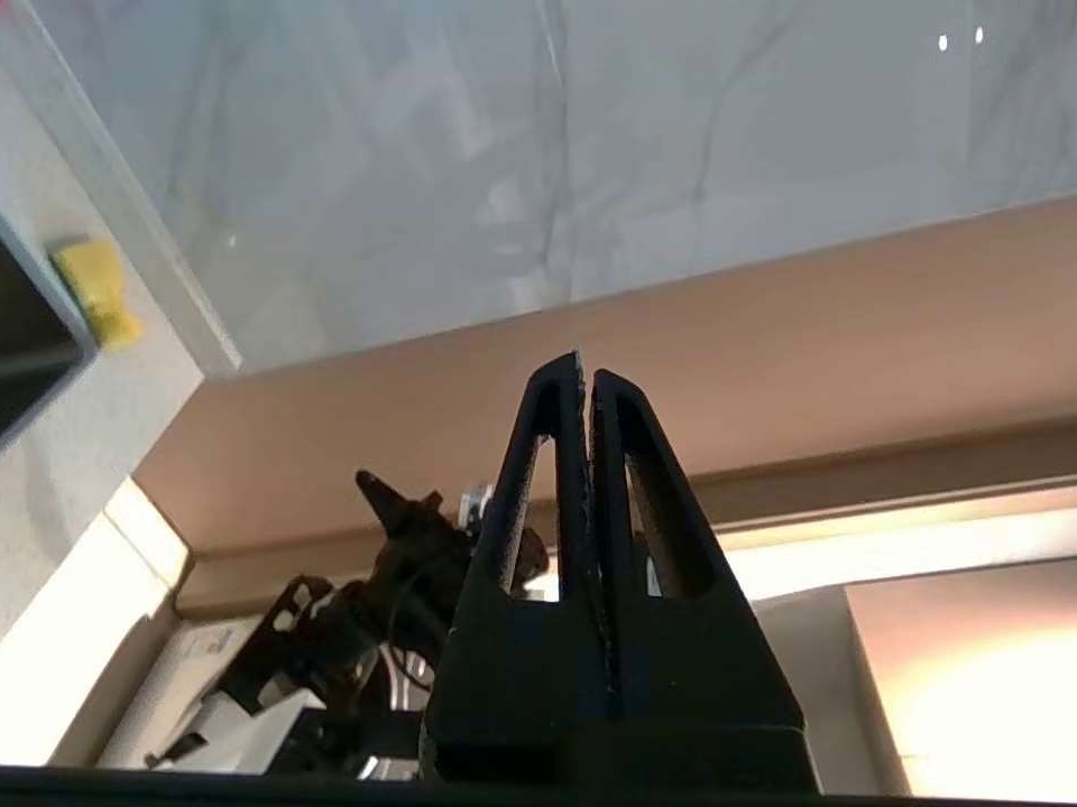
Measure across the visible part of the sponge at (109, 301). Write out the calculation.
Actual size: about 10.5 cm
Opposite edges: (77, 242), (133, 343)
Size in the image = sqrt((133 - 77)^2 + (343 - 242)^2) = 115 px
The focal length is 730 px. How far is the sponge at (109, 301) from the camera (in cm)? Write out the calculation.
Depth = focal length * actual size / size in the image = 730 * 10.5 / 115 = 66.7 cm
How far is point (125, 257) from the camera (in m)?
0.735
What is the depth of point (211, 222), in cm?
72.7
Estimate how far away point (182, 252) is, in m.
0.747
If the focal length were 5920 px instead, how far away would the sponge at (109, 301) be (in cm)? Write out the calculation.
Depth = focal length * actual size / size in the image = 5920 * 10.5 / 115 = 540.5 cm
